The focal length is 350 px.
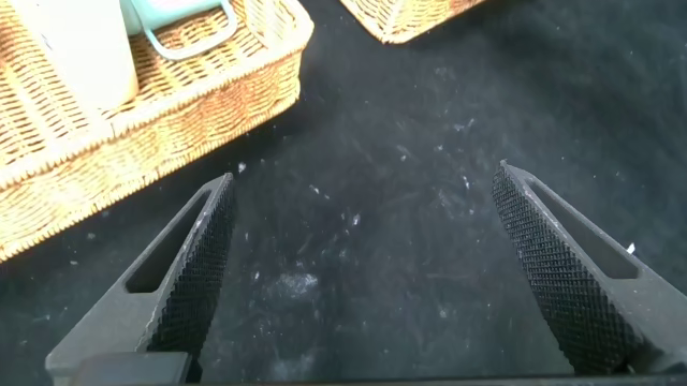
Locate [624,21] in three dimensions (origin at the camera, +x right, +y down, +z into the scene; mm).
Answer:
(350, -207, 418)

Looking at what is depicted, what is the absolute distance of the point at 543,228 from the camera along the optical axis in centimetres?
9.0

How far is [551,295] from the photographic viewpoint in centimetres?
9.0

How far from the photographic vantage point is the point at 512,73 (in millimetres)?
346

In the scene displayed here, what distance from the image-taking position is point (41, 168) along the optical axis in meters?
0.161

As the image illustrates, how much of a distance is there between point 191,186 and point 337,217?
10.2 cm

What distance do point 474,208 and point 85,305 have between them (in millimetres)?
267

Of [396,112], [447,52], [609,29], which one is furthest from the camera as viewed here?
[609,29]

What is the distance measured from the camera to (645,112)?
14.04 inches

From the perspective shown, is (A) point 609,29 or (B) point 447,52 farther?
(A) point 609,29

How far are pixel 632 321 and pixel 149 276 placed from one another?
9.8cm

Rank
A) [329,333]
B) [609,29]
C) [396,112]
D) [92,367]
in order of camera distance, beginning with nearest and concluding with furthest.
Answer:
[92,367]
[329,333]
[396,112]
[609,29]

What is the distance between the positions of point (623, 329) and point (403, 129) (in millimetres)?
237

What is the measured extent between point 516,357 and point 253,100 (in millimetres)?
248

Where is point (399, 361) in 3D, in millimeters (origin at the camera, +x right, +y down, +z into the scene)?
(39, 105, 213)

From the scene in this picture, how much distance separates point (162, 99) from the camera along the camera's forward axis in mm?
183

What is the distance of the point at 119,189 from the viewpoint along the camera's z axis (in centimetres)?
21.6

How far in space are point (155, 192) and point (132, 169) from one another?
0.077 ft

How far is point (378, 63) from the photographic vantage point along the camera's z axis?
0.316m

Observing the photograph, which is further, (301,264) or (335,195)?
(335,195)

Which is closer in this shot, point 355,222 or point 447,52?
point 355,222

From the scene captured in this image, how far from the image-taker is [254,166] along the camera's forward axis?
25.0 centimetres

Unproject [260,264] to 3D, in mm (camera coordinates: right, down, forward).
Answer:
(-49, 47, 222)
